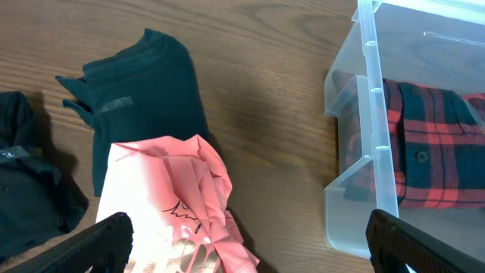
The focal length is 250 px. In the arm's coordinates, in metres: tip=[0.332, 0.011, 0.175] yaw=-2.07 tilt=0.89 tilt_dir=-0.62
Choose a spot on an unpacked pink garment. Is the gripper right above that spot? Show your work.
Unpacked pink garment: at (167, 182)
Spot straight below the gripper: (219, 237)
Error right in the image ≈ -0.049 m
Error up in the image ≈ 0.043 m
Image right, in the arm's axes = (cos(yaw), sin(yaw)) = (cos(-2.07), sin(-2.07)) = (-0.479, -0.878)
Image up, in the arm's axes = (-sin(yaw), cos(yaw)) = (0.878, -0.479)
Move = error right * image right + error up * image up = -0.049 * (-0.479, -0.878) + 0.043 * (0.878, -0.479) = (0.061, 0.022) m
Target = tip + move = (0.332, 0.011) + (0.061, 0.022) = (0.393, 0.033) m
Length of the move = sqrt(0.061^2 + 0.022^2) = 0.065 m
Lined up (within 0.02 m)? 0.065 >= 0.02, so no
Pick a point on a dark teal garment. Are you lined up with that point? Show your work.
Dark teal garment: at (135, 91)
Spot straight below the gripper: (219, 237)
Error right in the image ≈ -0.103 m
Error up in the image ≈ 0.154 m
Image right, in the arm's axes = (cos(yaw), sin(yaw)) = (cos(-2.07), sin(-2.07)) = (-0.479, -0.878)
Image up, in the arm's axes = (-sin(yaw), cos(yaw)) = (0.878, -0.479)
Move = error right * image right + error up * image up = -0.103 * (-0.479, -0.878) + 0.154 * (0.878, -0.479) = (0.185, 0.017) m
Target = tip + move = (0.332, 0.011) + (0.185, 0.017) = (0.517, 0.028) m
Length of the move = sqrt(0.185^2 + 0.017^2) = 0.186 m
Lined up (within 0.02 m)? 0.186 >= 0.02, so no
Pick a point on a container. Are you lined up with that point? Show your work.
Container: at (414, 42)
Spot straight below the gripper: (219, 237)
Error right in the image ≈ 0.198 m
Error up in the image ≈ 0.196 m
Image right, in the arm's axes = (cos(yaw), sin(yaw)) = (cos(-2.07), sin(-2.07)) = (-0.479, -0.878)
Image up, in the arm's axes = (-sin(yaw), cos(yaw)) = (0.878, -0.479)
Move = error right * image right + error up * image up = 0.198 * (-0.479, -0.878) + 0.196 * (0.878, -0.479) = (0.077, -0.268) m
Target = tip + move = (0.332, 0.011) + (0.077, -0.268) = (0.409, -0.257) m
Length of the move = sqrt(0.077^2 + (-0.268)^2) = 0.279 m
Lined up (within 0.02 m)? 0.279 >= 0.02, so no
